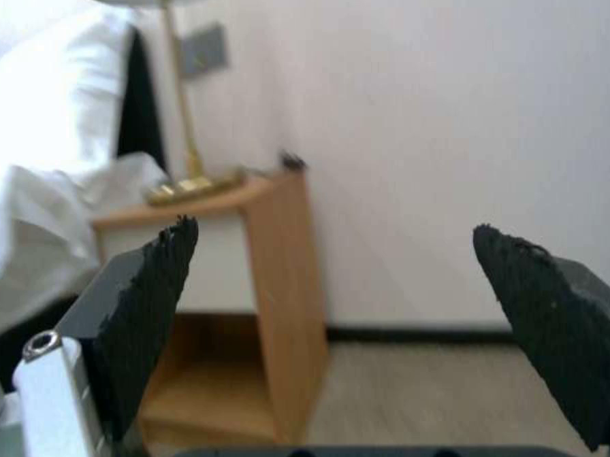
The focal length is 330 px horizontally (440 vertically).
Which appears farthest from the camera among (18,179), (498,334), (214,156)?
(214,156)

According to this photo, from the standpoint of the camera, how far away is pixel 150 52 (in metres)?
1.051

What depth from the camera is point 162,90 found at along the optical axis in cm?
106.3

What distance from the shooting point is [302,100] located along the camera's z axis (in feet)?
3.057

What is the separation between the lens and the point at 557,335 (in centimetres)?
8.4

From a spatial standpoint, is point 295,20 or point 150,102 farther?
point 150,102

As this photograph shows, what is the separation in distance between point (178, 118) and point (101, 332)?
3.595 ft

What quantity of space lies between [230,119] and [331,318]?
0.554 metres

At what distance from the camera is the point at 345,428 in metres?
0.762

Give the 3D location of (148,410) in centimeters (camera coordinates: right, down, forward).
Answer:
(-38.9, 34.1, 81.9)

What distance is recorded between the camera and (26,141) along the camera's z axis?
819mm

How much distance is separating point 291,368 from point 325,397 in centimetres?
17.8

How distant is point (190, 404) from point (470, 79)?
0.902 metres

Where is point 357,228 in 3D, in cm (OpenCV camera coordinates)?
(15.0, 0.1, 94.5)

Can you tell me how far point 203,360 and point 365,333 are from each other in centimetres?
48.2

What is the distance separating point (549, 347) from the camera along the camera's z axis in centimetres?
8.7

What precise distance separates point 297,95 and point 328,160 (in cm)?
16.2

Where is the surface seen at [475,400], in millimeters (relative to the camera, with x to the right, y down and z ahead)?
(394, 300, 758)

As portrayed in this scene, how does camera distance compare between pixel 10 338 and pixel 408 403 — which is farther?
pixel 408 403

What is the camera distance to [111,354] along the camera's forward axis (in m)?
0.071

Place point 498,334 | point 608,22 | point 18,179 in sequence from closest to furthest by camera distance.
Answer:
point 18,179, point 608,22, point 498,334

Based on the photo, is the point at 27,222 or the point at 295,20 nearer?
the point at 27,222

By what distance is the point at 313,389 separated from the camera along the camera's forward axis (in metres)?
0.837
